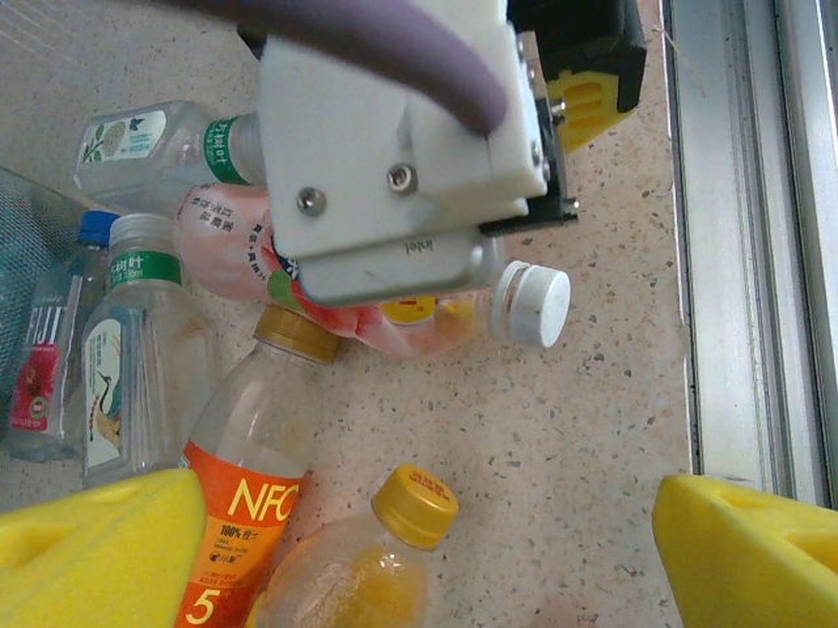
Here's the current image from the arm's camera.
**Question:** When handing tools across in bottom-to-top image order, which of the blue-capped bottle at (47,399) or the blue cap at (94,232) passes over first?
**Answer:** The blue-capped bottle.

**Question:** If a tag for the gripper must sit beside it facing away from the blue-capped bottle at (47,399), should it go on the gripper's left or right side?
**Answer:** Right.

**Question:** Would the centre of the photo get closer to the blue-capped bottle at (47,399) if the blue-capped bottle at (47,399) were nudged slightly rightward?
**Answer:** Yes.

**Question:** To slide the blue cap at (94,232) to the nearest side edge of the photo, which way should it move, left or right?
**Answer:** Left.

